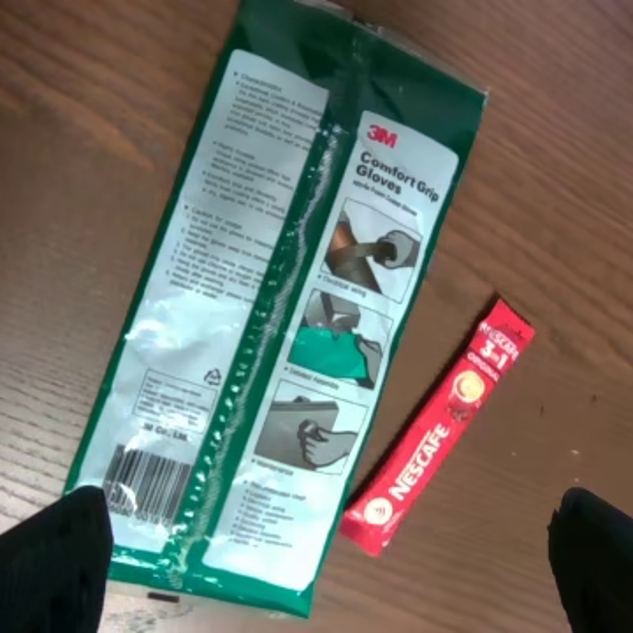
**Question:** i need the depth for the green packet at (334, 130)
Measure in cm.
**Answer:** 28.2 cm

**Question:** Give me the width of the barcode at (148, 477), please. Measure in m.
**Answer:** 0.036 m

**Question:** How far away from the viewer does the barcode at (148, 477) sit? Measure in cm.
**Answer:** 26.8 cm

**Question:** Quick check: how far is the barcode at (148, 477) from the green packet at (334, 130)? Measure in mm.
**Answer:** 190 mm

